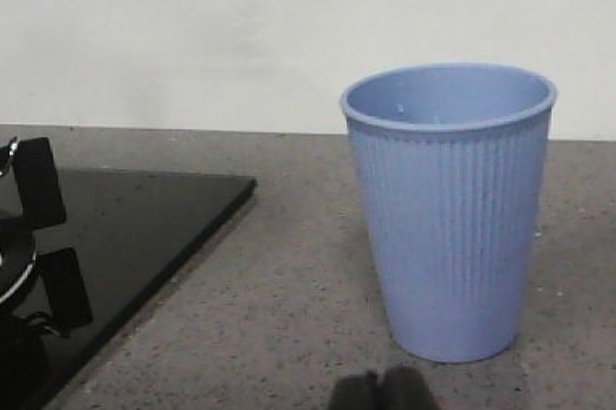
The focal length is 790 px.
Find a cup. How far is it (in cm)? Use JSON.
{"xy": [450, 213], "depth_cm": 27.5}
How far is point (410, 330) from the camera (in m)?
0.32
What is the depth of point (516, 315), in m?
0.32
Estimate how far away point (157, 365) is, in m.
0.33
